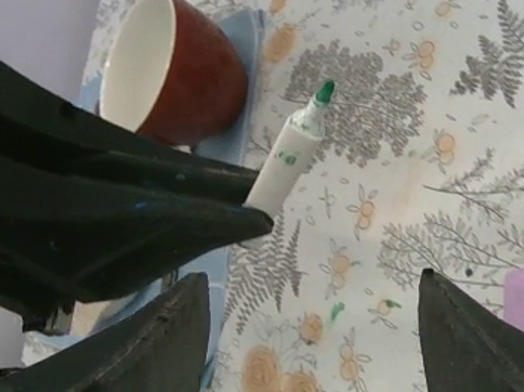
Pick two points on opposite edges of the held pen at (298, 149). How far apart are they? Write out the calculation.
True size: about 1.3 cm
Endpoints: (277, 138), (312, 157)
Apparent size = sqrt((312 - 277)^2 + (157 - 138)^2) = 40 px
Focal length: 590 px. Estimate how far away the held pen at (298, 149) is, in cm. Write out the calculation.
Distance from the camera = focal length * true size / apparent size = 590 * 1.3 / 40 = 19.2 cm
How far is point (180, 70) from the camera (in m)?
0.386
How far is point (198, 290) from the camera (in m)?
0.136
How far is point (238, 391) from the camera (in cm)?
39.4
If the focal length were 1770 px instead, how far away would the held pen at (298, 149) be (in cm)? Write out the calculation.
Distance from the camera = focal length * true size / apparent size = 1770 * 1.3 / 40 = 57.5 cm
